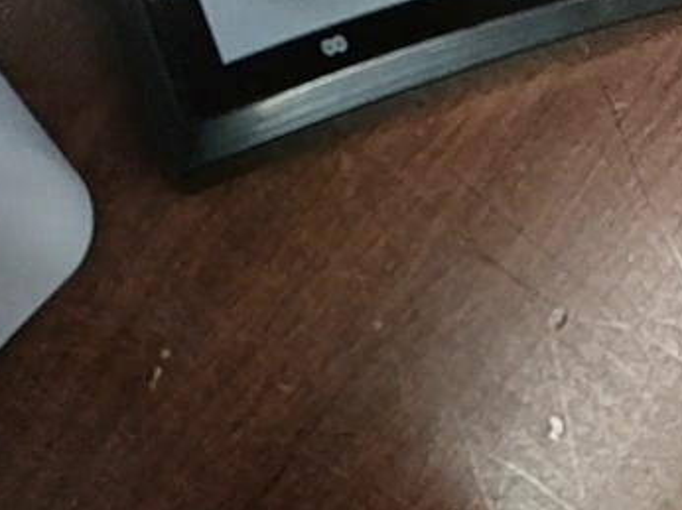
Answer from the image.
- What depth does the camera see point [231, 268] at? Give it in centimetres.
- ~11.0 centimetres
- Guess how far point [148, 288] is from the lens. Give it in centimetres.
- ~11.0 centimetres
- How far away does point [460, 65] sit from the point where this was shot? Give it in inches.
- ~3.9 inches
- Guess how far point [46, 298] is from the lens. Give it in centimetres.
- ~10.6 centimetres
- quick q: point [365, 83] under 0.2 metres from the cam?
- yes
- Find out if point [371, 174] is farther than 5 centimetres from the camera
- yes
